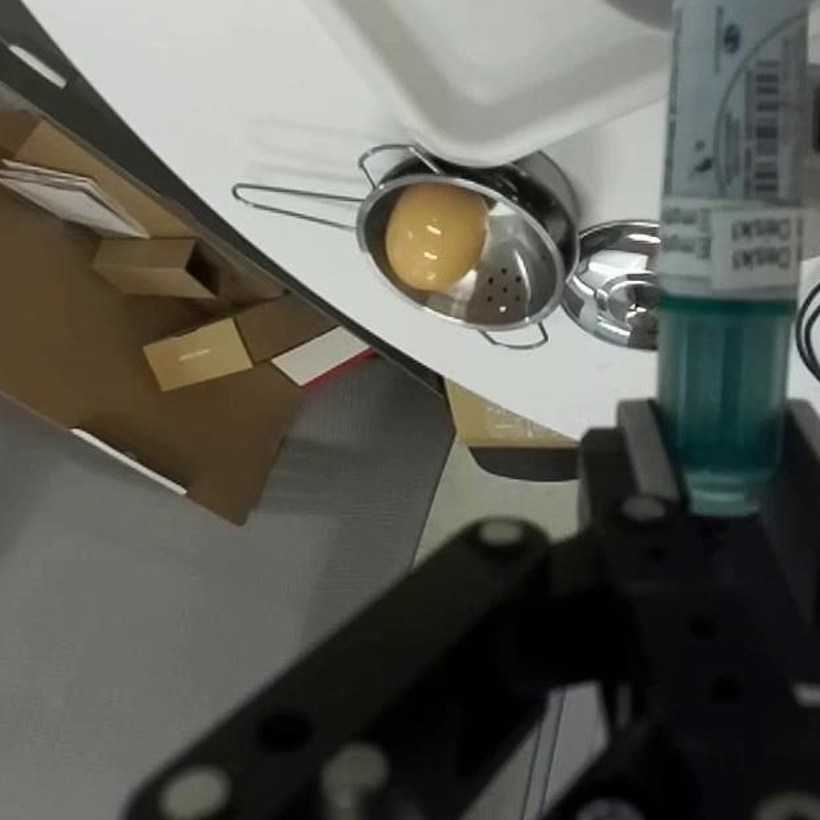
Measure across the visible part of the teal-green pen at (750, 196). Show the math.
True span ≈ 2.1 cm
Edges: (664, 194), (801, 198)
Apparent span = √((801 - 664)² + (198 - 194)²) = 137 px
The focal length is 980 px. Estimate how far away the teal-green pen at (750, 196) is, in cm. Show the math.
Distance = focal length × true span / apparent span = 980 × 2.1 / 137 = 15.0 cm
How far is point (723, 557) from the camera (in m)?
0.121
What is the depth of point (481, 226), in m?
0.437
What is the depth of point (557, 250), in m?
0.428
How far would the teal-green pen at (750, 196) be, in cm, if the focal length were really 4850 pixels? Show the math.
Distance = focal length × true span / apparent span = 4850 × 2.1 / 137 = 74.3 cm
